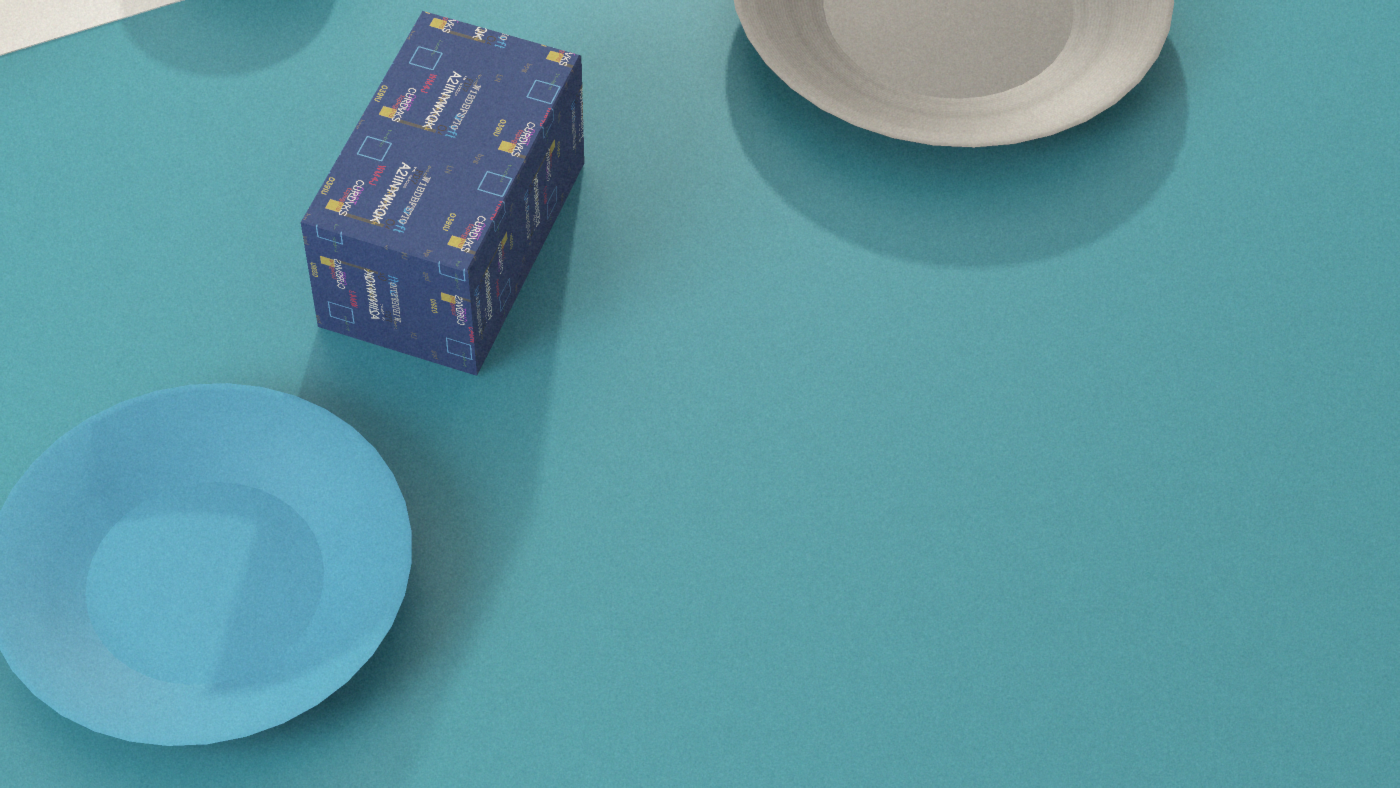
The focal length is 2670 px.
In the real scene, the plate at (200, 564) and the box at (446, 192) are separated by 0.182 m, point to point.
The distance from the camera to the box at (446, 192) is 1.105 m.
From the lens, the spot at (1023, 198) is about 1.204 m away.
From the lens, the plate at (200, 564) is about 1.080 m away.
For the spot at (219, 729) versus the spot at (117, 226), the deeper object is the spot at (117, 226).
